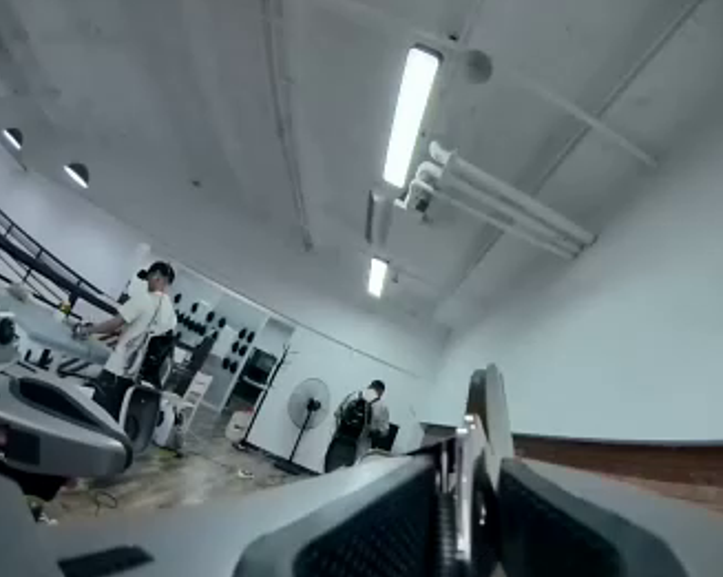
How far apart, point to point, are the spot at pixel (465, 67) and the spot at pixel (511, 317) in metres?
2.15 m
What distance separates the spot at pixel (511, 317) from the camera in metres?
2.84 m
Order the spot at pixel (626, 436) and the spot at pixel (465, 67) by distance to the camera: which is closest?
the spot at pixel (626, 436)
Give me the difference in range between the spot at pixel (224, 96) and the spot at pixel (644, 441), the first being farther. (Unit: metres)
2.60 m
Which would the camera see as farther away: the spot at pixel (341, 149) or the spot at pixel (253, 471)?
the spot at pixel (253, 471)
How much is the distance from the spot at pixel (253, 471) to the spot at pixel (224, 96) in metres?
4.28 m
